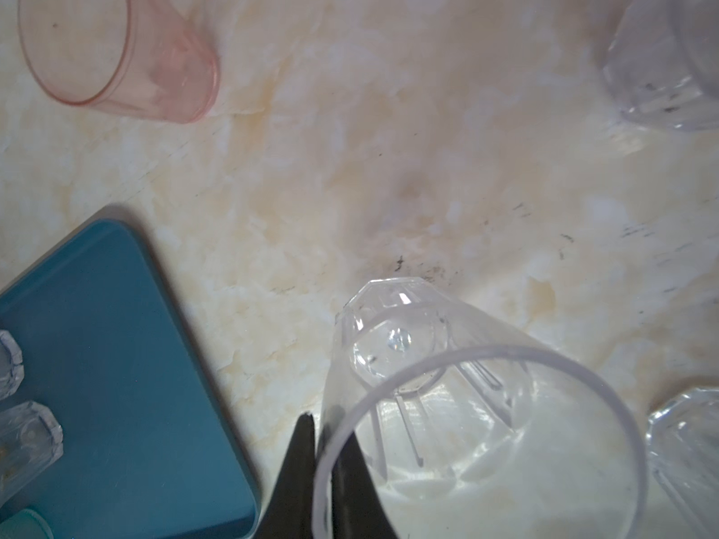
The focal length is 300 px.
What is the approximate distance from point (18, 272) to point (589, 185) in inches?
18.41

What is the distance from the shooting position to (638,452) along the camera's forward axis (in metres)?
0.192

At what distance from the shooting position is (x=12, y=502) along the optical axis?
0.317m

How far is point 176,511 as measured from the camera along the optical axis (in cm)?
26.5

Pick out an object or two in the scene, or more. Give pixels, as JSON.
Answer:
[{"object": "clear glass", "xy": [441, 374]}]

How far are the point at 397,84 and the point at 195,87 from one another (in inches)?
4.90

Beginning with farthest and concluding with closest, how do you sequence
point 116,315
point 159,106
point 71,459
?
point 71,459, point 116,315, point 159,106

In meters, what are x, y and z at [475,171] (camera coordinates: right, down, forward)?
(0.064, -0.052, 0.179)

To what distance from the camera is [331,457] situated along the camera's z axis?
0.246ft

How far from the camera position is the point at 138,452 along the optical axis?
0.261m

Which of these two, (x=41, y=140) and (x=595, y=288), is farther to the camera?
(x=41, y=140)

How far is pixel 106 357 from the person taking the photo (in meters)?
0.249

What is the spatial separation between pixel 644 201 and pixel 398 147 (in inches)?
4.89

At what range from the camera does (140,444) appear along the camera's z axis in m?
0.259

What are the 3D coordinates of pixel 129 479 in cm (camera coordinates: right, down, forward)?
(-21.9, 18.7, 27.0)

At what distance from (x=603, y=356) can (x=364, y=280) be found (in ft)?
0.445

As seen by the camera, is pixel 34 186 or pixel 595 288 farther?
pixel 34 186

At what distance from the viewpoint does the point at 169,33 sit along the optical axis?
0.142m
